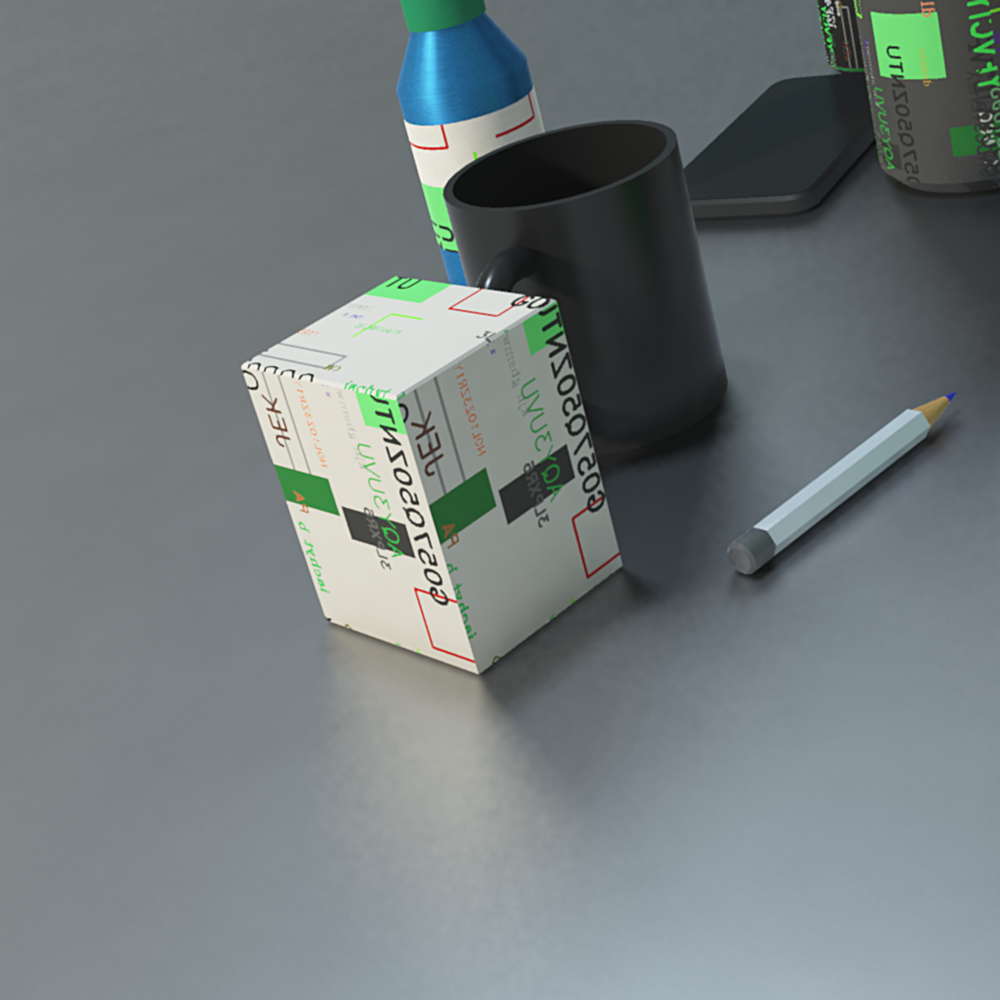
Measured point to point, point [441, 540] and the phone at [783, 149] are 354 mm apart.
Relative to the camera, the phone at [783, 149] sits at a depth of 767 mm.
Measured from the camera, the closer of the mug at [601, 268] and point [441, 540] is point [441, 540].
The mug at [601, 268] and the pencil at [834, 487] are 97 mm apart.
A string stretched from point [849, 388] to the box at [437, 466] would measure 170 mm.
